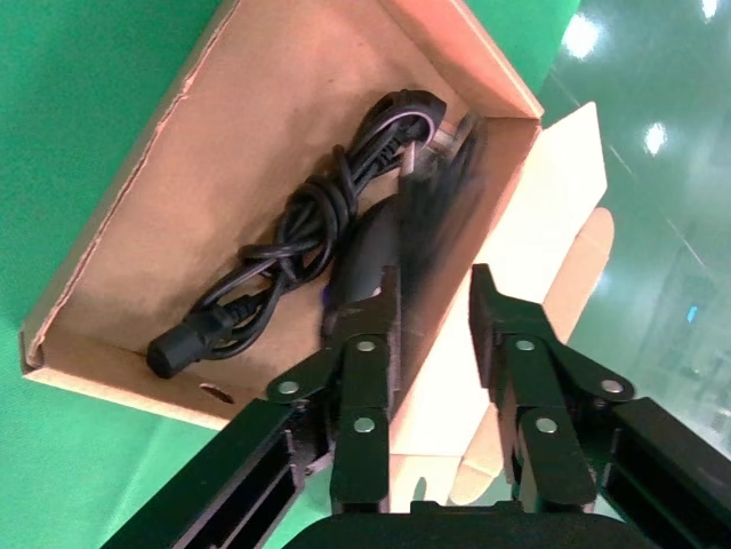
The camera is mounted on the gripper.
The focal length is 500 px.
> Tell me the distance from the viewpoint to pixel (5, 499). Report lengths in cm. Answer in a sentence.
Looking through the camera, pixel (5, 499) is about 23.8 cm away.
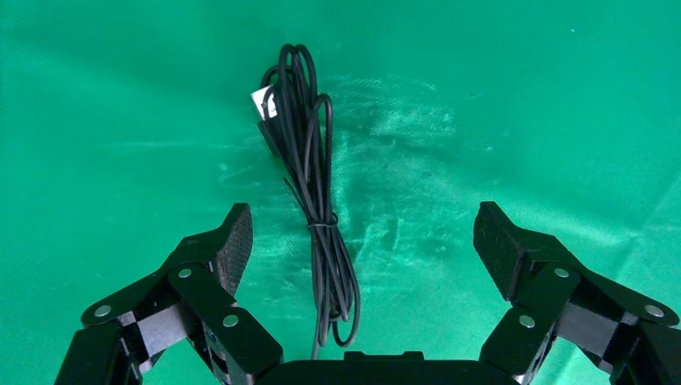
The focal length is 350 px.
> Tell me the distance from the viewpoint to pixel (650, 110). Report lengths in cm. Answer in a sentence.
Looking through the camera, pixel (650, 110) is about 19.1 cm away.
